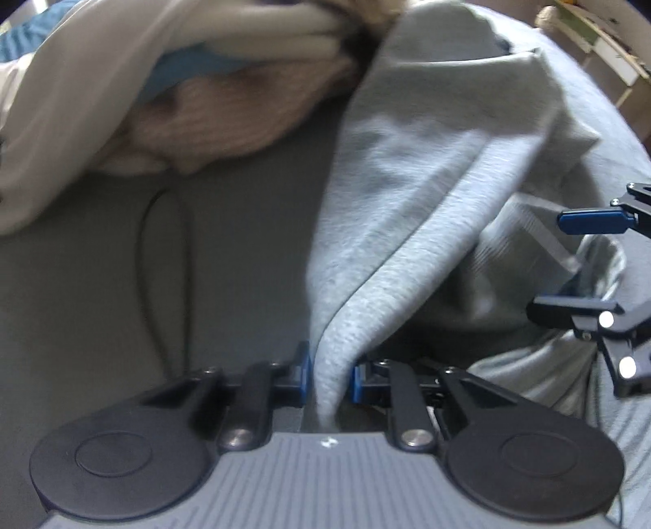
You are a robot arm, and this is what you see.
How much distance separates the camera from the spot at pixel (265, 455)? 2.3 in
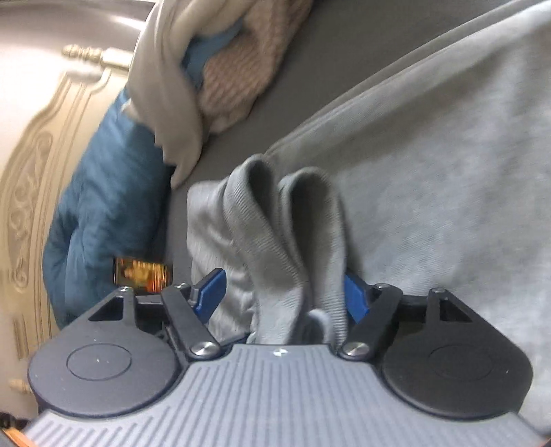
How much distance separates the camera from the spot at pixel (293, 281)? 5.2 in
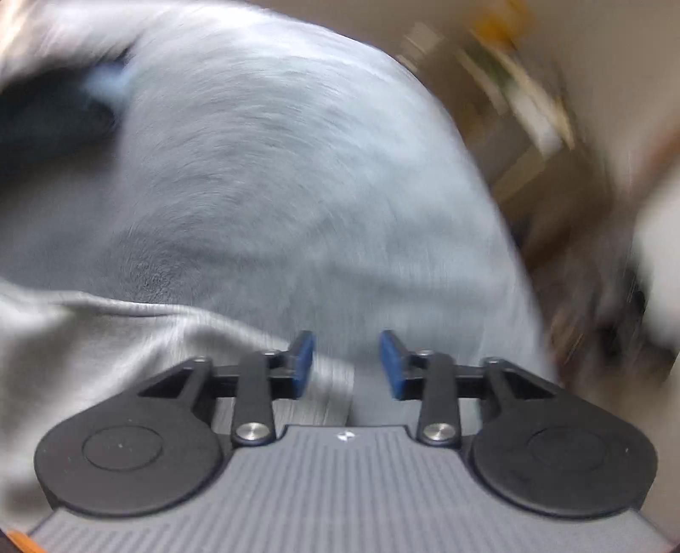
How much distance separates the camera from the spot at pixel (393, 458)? 2.1 in
